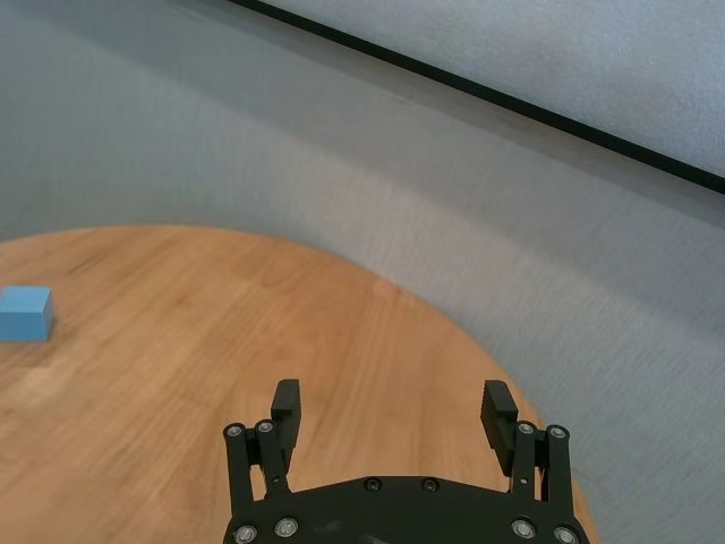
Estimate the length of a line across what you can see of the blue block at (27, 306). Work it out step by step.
True span ≈ 4.1 cm
Opposite edges: (27, 287), (27, 341)
Span in the image = 341 − 287 = 54 px
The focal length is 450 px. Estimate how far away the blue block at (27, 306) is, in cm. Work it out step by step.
Distance from the camera = focal length × true span / span in the image = 450 × 4.1 / 54 = 34.2 cm
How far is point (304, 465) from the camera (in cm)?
31.9
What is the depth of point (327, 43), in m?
0.481
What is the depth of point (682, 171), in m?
0.363
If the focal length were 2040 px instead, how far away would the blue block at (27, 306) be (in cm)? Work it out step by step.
Distance from the camera = focal length × true span / span in the image = 2040 × 4.1 / 54 = 154.9 cm
